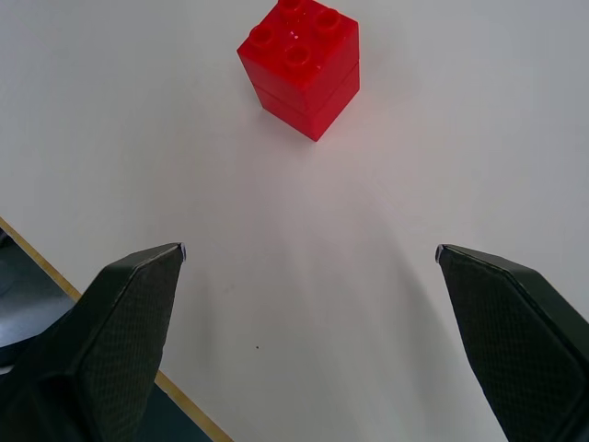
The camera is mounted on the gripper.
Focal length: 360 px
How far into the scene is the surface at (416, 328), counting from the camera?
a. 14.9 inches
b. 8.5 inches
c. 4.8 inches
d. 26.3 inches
c
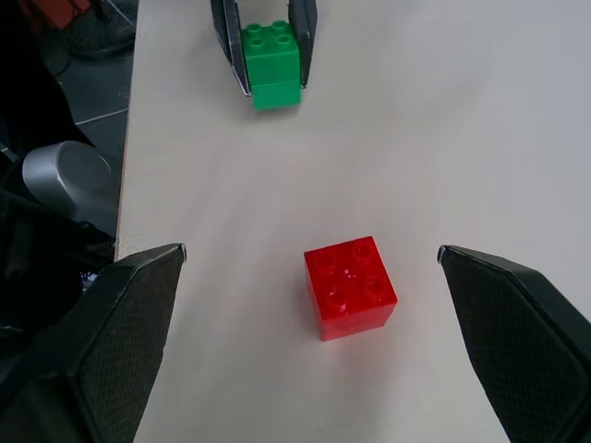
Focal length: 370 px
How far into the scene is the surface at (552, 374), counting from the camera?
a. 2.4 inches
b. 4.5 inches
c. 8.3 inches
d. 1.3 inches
a
